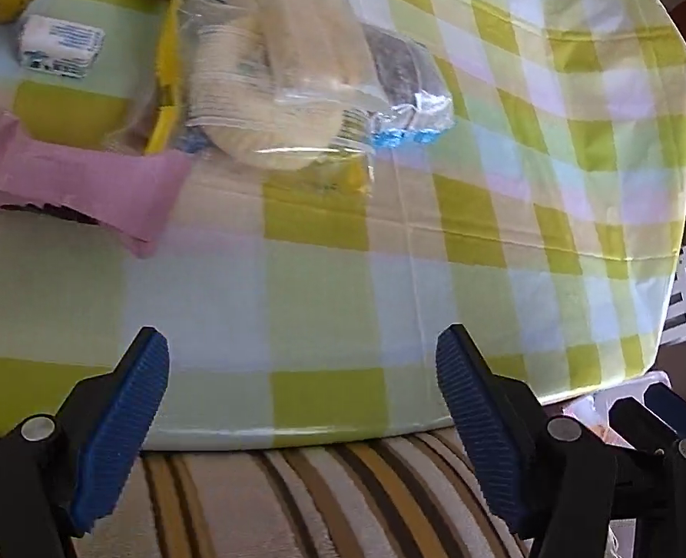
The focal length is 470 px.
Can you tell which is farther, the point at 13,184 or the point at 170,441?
the point at 170,441

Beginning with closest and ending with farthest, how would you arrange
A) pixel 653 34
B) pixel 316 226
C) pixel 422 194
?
1. pixel 316 226
2. pixel 422 194
3. pixel 653 34

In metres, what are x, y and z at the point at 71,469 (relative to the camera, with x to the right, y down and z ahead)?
(-0.044, 0.034, 0.066)

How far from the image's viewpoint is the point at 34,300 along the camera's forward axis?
137 mm

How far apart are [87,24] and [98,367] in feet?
0.502

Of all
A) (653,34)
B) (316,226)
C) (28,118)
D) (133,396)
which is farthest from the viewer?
(653,34)

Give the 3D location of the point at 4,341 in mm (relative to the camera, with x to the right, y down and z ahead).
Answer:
(-111, 25, 127)

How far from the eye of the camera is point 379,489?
173 millimetres

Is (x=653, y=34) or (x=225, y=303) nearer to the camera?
(x=225, y=303)

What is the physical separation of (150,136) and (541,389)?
0.265 m

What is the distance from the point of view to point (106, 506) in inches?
2.72

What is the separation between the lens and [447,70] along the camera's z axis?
0.328 m

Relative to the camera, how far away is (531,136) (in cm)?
37.5

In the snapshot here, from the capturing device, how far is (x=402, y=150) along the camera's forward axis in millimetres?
265

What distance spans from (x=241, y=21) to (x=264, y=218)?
8.6 centimetres

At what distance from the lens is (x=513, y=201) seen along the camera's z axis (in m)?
0.324

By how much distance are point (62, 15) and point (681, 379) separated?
2126 millimetres

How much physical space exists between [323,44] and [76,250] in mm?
121

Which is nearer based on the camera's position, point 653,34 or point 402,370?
point 402,370

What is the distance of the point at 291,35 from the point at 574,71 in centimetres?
40.5

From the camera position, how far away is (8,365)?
12.6 centimetres

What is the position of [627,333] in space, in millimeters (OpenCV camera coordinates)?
(267, 59, 387)

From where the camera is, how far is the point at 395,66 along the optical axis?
223 mm
